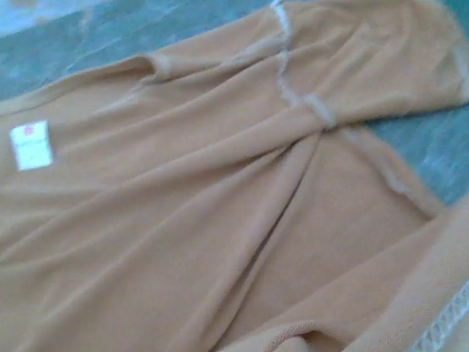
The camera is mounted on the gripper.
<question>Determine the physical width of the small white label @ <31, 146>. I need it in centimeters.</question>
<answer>2.9 centimeters.</answer>
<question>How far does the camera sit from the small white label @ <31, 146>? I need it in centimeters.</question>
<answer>34.8 centimeters.</answer>
